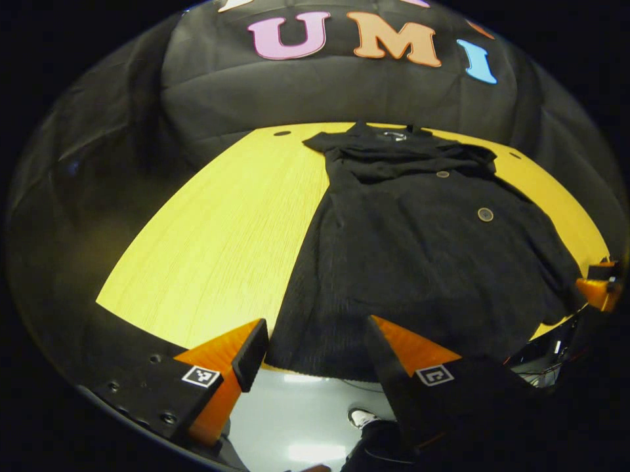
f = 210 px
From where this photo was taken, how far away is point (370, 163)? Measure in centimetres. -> 29.1 centimetres
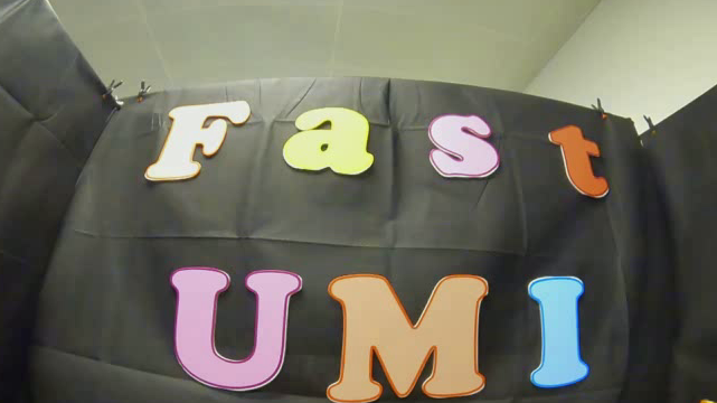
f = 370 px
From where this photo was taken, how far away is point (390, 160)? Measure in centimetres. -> 84.0 centimetres
